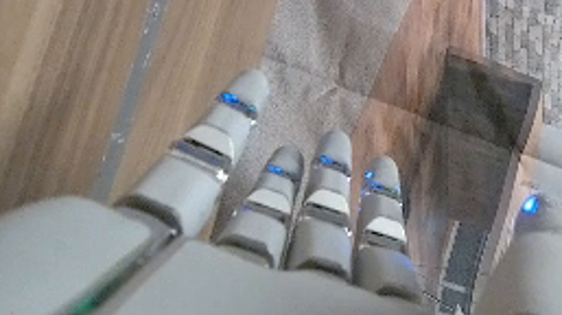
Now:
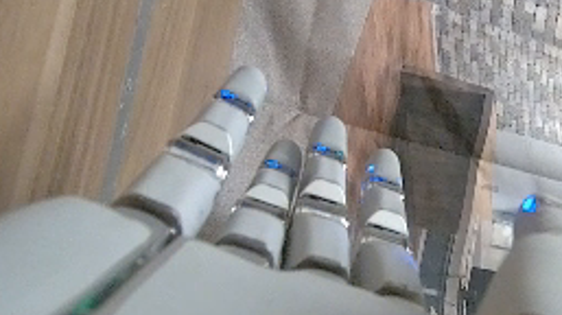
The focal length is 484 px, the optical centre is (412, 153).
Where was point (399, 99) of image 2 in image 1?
[441, 81]
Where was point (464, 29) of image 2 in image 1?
[516, 14]
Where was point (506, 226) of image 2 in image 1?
hidden
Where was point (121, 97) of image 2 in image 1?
[146, 21]
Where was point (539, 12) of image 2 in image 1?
out of view
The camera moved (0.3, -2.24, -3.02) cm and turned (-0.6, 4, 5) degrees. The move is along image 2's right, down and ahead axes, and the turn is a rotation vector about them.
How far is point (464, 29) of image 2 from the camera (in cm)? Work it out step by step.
Same point in image 1: (516, 14)
Lens distortion: small, but non-square pixels can throw off triangulation
Depth by eye: about 62.7 cm
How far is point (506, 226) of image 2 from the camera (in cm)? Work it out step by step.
Same point in image 1: hidden, so can't triangulate
Depth by eye: about 61.8 cm
